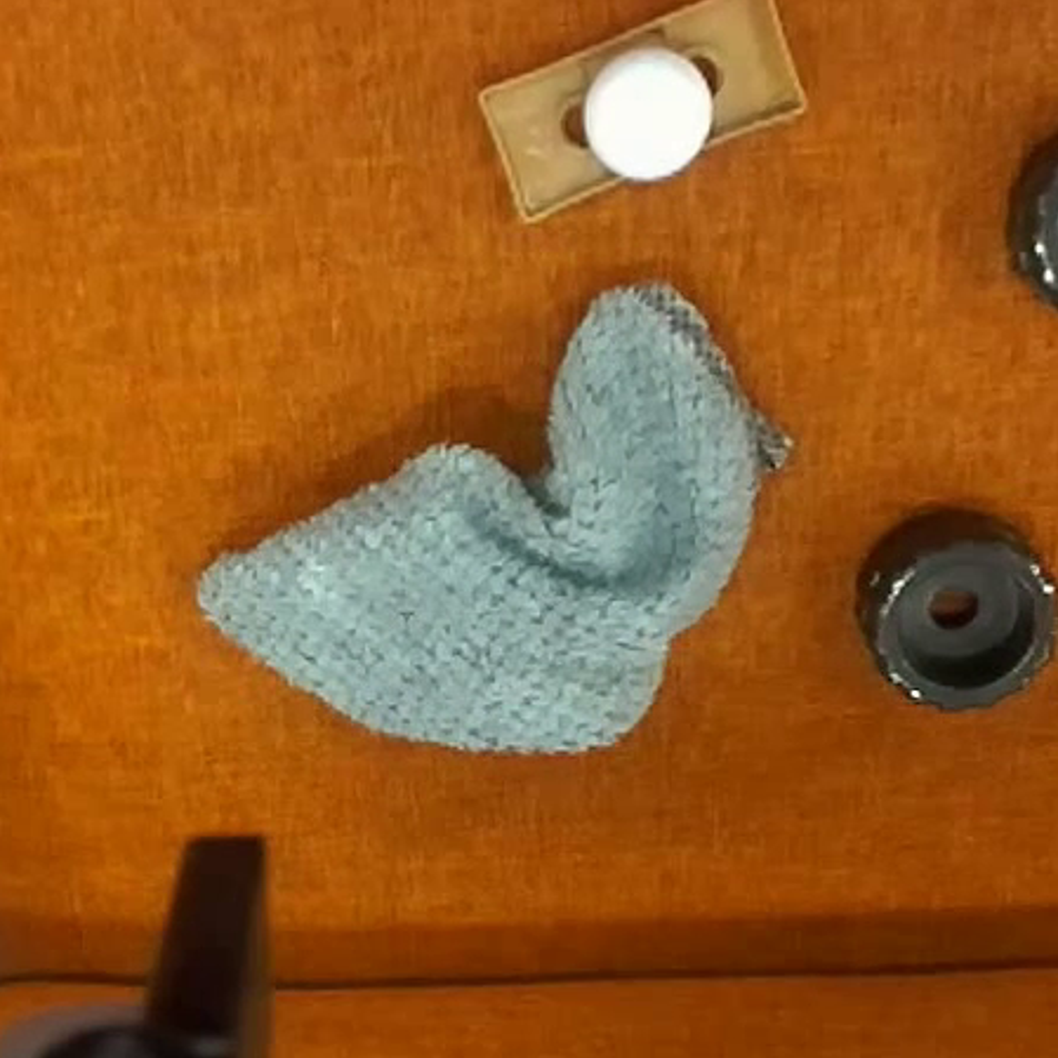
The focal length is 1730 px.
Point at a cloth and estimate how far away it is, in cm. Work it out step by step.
Position in the image: (545, 627)
Endpoints: (332, 708), (758, 415)
Size in pixels = √((758 − 332)² + (708 − 415)²) = 517 px
Actual size ≈ 16.3 cm
Depth = focal length × actual size ÷ size in pixels = 1730 × 16.3 ÷ 517 = 54.5 cm
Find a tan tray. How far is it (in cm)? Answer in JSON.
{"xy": [757, 55], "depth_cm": 51.8}
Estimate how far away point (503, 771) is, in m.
0.611
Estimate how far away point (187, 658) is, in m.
0.607
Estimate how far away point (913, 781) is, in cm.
59.5
